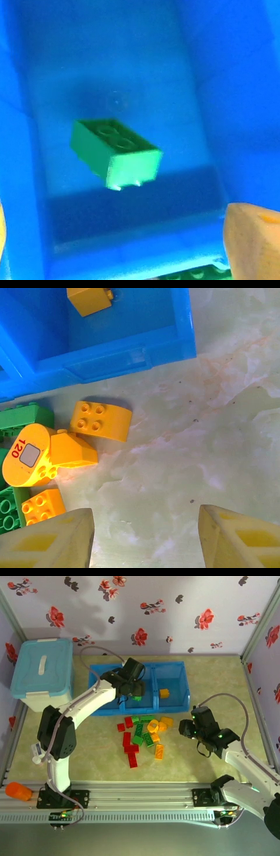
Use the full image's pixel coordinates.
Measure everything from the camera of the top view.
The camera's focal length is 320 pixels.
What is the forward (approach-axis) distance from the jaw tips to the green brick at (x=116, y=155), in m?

0.065 m

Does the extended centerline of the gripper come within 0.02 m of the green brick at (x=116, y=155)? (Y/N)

N

